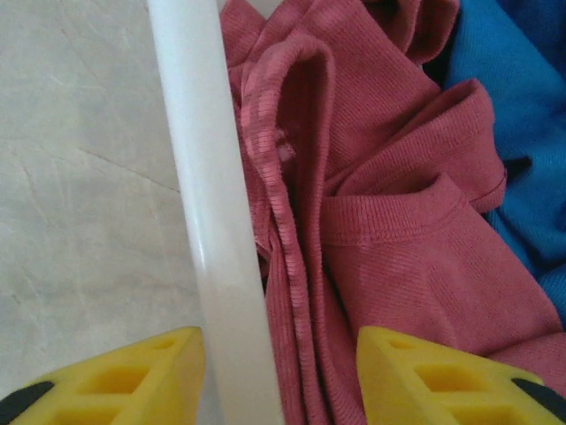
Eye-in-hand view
the spot at (228, 156) camera depth	0.07 meters
the spot at (307, 302) depth estimate	0.12 meters
the spot at (519, 356) depth estimate	0.17 meters
depth diff the spot at (526, 245) - the spot at (378, 282)	0.07 meters
the spot at (19, 227) depth estimate	0.14 meters
viewer distance to the spot at (348, 312)	0.14 meters
